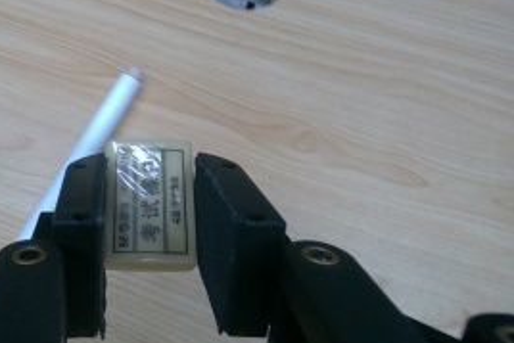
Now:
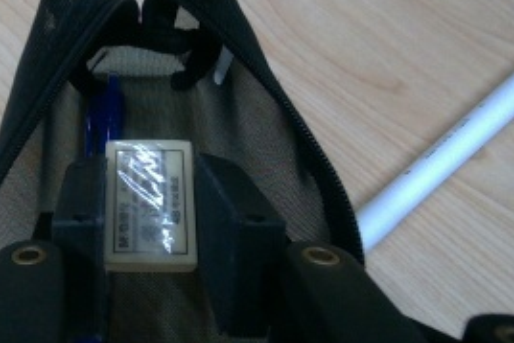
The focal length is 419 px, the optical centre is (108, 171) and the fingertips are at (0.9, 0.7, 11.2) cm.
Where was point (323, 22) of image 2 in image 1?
out of view
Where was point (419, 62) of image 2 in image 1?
[40, 116]
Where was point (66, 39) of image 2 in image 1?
out of view
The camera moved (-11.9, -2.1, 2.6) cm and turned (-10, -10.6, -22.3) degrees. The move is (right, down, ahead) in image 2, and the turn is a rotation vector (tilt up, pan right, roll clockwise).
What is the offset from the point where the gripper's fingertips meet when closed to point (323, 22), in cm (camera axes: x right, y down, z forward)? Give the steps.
In image 1: out of view, so can't triangulate
Depth ≈ 20.1 cm
Right of the camera ≈ 10.4 cm
Down from the camera ≈ -7.3 cm
Offset = (right, down, depth) - fingertips = (10.4, -7.3, 20.1) - (0.9, 0.7, 11.2) = (9.5, -8.0, 8.9) cm
Is that point where the fingertips would close? no
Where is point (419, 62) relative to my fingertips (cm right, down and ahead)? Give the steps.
In image 1: (40, 116)
Lens distortion: small
Corrected for the turn = (40, 116) rotated by (10, 10.6, 22.3) degrees = (156, 34)
Shift in x = 156 - 419 = -263 px
Pixels from centre = 156 - 108 = 48 px
Depth = (focal length · move right - pixels from centre · move ahead) / shift = (419 · (-11.9) - 48 · 2.6) / (-263) = (-4986.1 - 124.8) / (-263) = -5110.9 / (-263) = 19.4 cm
Right of the camera ≈ 14.5 cm
Down from the camera ≈ -5.2 cm
Offset = (right, down, depth) - fingertips = (14.5, -5.2, 19.4) - (0.9, 0.7, 11.2) = (13.6, -5.9, 8.2) cm
Is that point where the fingertips would close? no
